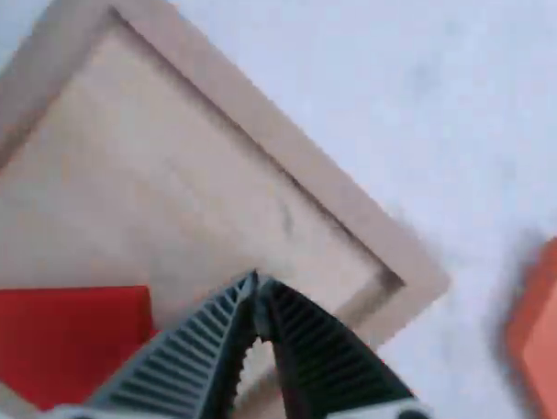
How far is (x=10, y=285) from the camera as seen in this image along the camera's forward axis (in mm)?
129

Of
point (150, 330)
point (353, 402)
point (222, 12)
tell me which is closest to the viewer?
point (353, 402)

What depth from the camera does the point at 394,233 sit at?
12.2 cm

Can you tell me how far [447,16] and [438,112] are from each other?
2.4cm

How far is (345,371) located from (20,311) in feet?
0.32

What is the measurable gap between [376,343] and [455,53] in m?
0.09

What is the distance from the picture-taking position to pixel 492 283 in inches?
5.02

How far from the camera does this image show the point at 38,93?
0.375ft

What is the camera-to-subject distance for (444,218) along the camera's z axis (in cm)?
12.2

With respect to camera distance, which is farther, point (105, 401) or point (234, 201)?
point (234, 201)

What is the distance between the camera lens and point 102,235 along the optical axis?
4.89 inches

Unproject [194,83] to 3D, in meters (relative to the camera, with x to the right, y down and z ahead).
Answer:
(-0.023, -0.034, 0.112)

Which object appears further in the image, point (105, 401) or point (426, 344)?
point (426, 344)

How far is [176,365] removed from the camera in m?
0.09

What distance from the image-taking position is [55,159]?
0.390ft

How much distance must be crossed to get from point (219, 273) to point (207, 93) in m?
0.05

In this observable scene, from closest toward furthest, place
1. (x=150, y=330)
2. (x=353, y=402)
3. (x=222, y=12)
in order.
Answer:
1. (x=353, y=402)
2. (x=222, y=12)
3. (x=150, y=330)

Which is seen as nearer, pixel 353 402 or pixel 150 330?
pixel 353 402

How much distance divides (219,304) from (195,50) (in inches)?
2.66

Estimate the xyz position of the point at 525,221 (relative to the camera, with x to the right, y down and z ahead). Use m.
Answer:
(0.073, 0.004, 0.122)

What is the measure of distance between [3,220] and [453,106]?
13.3 cm

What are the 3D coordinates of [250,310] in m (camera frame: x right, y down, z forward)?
(-0.008, 0.028, 0.115)

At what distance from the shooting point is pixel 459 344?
0.13 m
